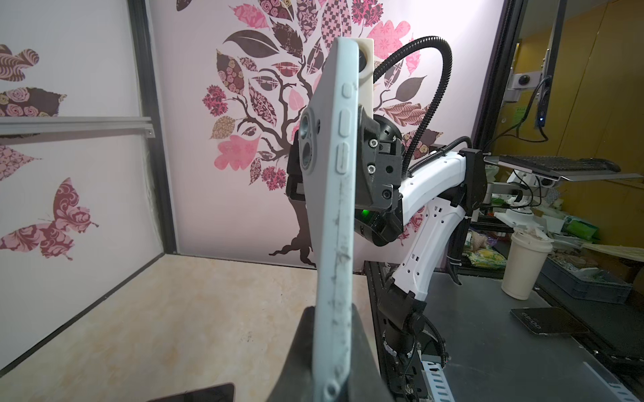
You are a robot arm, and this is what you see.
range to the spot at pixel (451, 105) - 66.9 centimeters
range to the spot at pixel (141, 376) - 42.5 centimeters
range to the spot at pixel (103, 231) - 63.7 centimeters
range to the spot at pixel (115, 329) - 51.1 centimeters
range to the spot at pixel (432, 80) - 65.5 centimeters
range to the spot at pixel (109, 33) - 59.9 centimeters
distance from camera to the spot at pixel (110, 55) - 60.7 centimeters
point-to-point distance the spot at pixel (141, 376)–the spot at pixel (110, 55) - 73.3 centimeters
